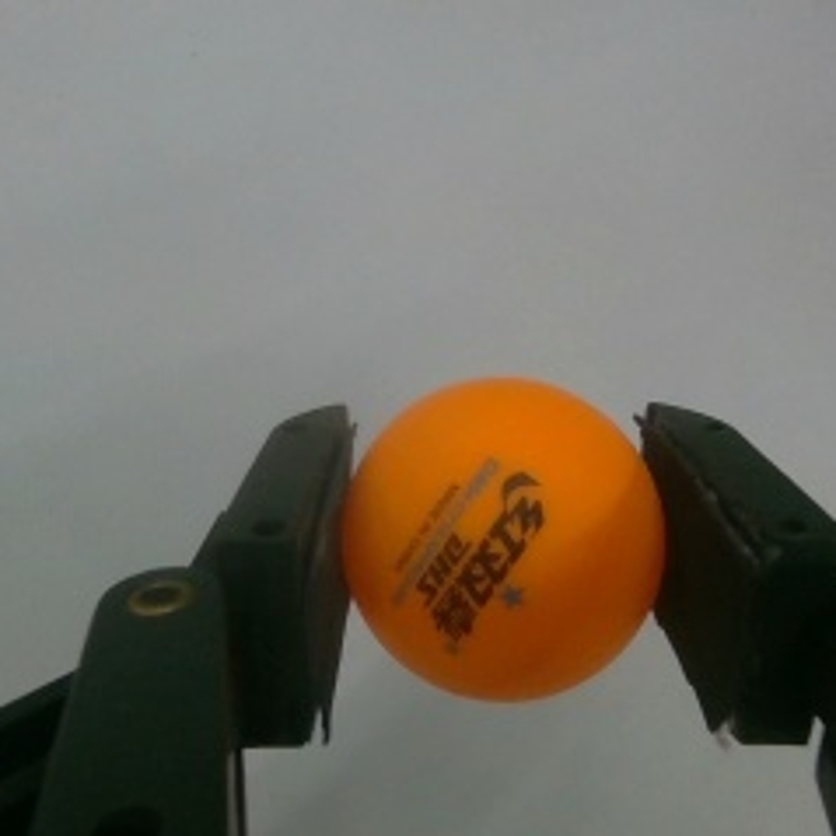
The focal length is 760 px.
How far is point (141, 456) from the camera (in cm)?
19.0
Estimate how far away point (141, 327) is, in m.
0.21
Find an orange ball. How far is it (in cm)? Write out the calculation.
Pixel: (501, 522)
Opposite edges: (344, 538), (662, 538)
Size in pixels = 662 - 344 = 318 px
Actual size ≈ 3.6 cm
Distance from the camera = focal length * actual size / size in pixels = 760 * 3.6 / 318 = 8.6 cm
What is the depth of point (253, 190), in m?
0.24
